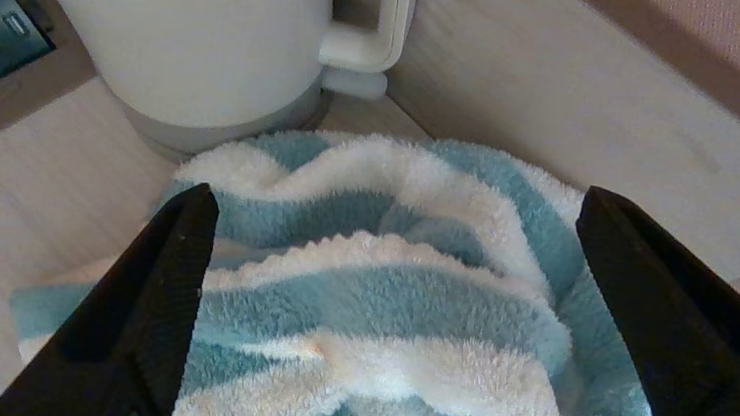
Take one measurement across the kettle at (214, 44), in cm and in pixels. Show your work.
True span ≈ 16.2 cm
Edge pixels: (85, 44), (402, 44)
Span in pixels = 402 - 85 = 317 px
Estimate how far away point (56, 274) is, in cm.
30.7
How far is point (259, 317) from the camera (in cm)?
25.1
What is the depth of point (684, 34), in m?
0.191
